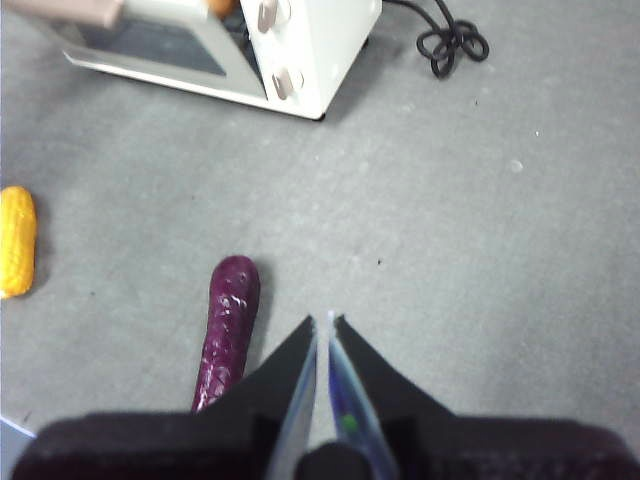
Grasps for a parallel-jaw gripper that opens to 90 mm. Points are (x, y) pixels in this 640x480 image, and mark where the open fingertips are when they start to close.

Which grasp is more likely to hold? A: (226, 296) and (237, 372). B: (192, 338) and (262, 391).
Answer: B

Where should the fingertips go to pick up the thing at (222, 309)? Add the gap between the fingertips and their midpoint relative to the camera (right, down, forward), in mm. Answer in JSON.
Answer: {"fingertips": [[202, 332], [265, 331]], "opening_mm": 55, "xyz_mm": [-81, 81, 388]}

